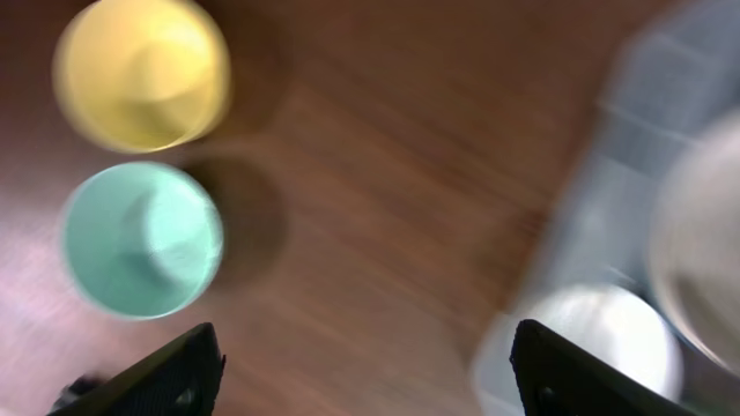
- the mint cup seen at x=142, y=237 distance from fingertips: 30.3 cm.
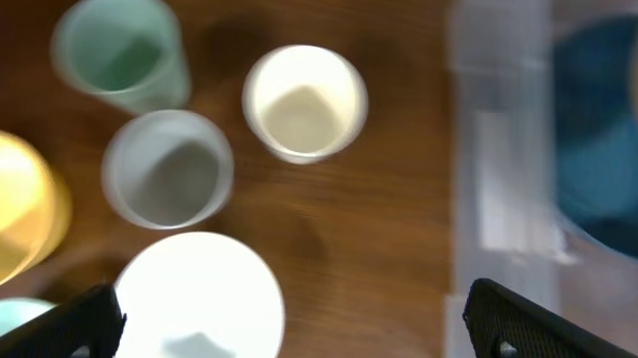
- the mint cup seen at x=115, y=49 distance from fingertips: 27.9 cm.
